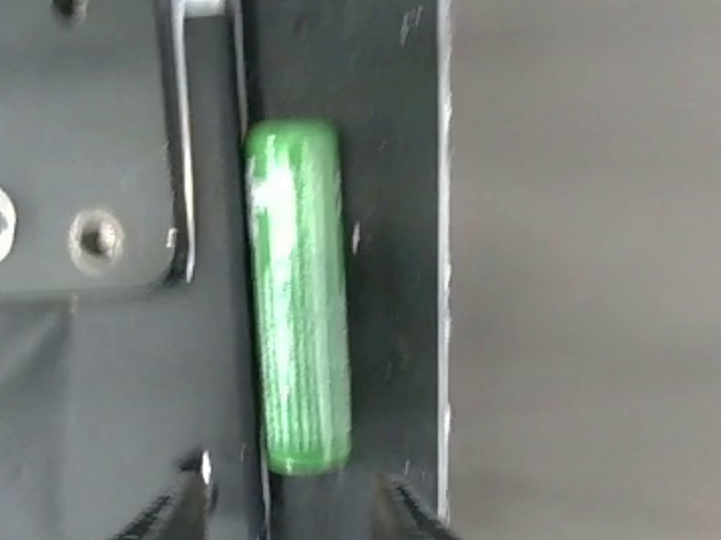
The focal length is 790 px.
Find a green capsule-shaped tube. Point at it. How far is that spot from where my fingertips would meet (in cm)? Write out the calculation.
Where the fingertips would meet: pixel (287, 491), depth ≈ 14.9 cm
Green capsule-shaped tube: pixel (296, 187), depth ≈ 14.8 cm
Forward = object depth − fingertip depth = 14.8 − 14.9 = -0.1 cm
Right of the fingertips ≈ 0.2 cm
Down from the fingertips ≈ -5.7 cm
Straight-line distance = √(forward² + right² + down²) = √((-0.1)² + 0.2² + (-5.7)²) = 5.7 cm
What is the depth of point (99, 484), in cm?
16.3
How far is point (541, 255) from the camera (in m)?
0.15
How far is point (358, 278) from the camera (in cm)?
16.8
